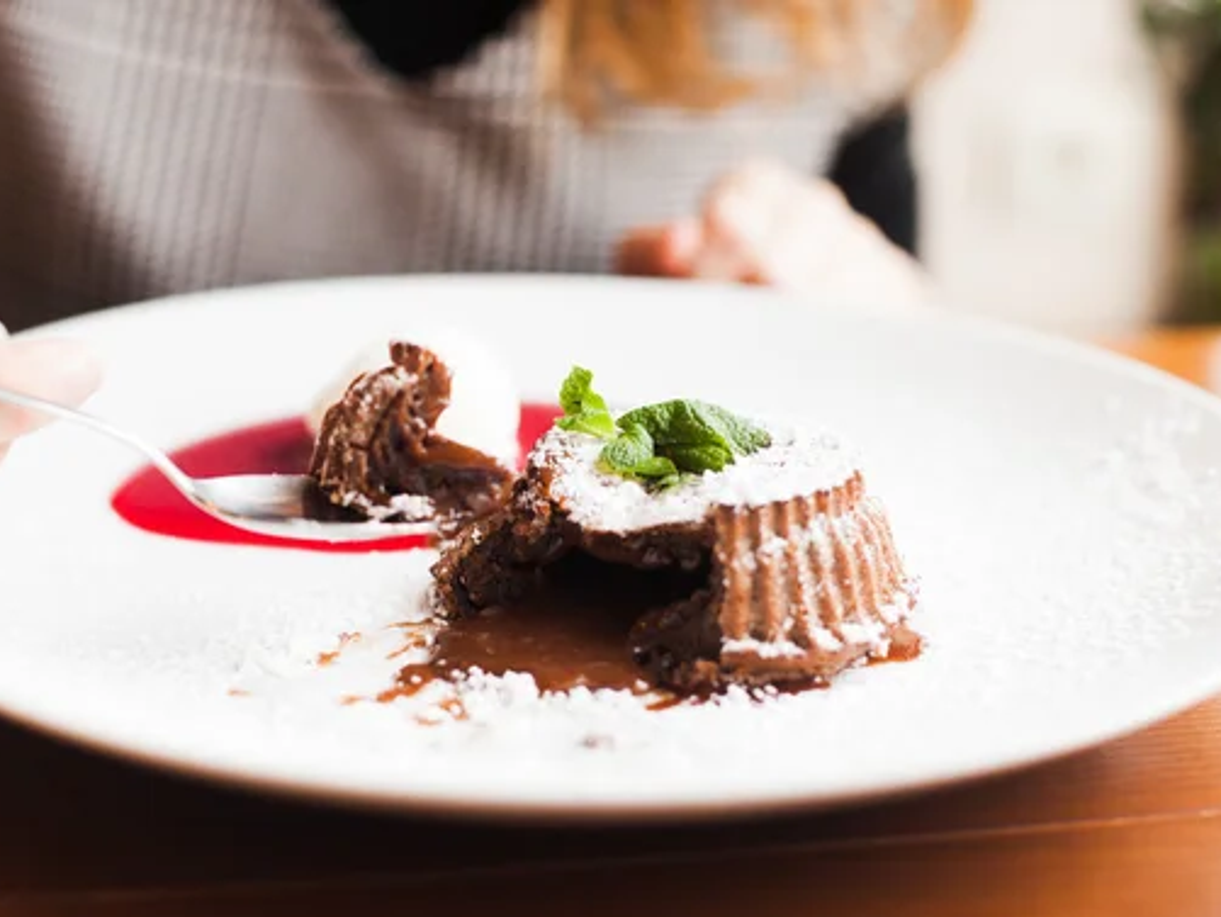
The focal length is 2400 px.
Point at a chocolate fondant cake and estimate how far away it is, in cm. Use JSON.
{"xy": [716, 533], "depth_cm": 39.4}
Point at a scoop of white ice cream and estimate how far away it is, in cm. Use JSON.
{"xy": [468, 392], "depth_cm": 49.6}
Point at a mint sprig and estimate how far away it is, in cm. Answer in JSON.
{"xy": [660, 434], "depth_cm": 40.8}
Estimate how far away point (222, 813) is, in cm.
36.0
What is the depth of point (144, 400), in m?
0.512
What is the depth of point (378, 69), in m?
0.658
